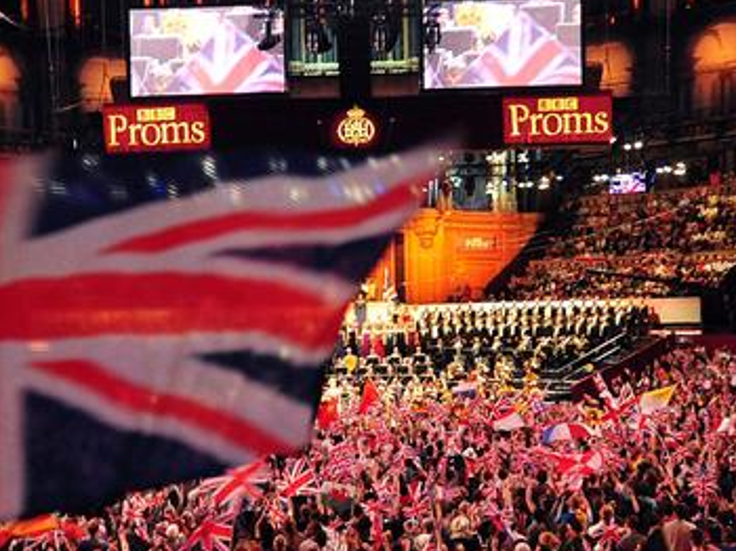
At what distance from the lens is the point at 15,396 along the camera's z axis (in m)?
3.26

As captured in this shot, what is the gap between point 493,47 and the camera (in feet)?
99.2

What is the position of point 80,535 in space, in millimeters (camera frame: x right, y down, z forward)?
(-2593, 2343, 10890)

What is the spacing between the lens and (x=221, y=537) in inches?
362

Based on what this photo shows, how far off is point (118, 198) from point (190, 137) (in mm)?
27428

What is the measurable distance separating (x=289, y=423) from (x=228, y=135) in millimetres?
29214

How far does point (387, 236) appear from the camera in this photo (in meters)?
3.72

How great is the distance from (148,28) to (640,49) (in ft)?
66.0

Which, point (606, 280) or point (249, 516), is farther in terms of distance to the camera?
point (606, 280)

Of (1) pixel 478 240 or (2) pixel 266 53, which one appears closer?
(2) pixel 266 53

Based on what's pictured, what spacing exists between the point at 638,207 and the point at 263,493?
99.8 feet

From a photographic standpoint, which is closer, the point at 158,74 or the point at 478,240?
the point at 158,74

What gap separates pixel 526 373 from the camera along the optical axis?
30136mm

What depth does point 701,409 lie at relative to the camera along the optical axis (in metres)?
21.0

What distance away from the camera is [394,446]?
56.0ft

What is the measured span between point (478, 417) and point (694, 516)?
7512 mm

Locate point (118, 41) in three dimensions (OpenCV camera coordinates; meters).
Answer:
(-9.03, -8.50, 43.13)

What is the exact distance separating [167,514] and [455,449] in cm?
576

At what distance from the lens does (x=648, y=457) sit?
14.9 m

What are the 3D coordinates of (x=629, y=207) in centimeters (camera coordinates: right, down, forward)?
(905, -237, 4169)

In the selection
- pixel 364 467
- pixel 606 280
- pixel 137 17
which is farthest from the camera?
pixel 606 280

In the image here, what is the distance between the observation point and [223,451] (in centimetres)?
348

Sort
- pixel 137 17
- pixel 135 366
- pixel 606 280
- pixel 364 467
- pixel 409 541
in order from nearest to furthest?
pixel 135 366 < pixel 409 541 < pixel 364 467 < pixel 137 17 < pixel 606 280
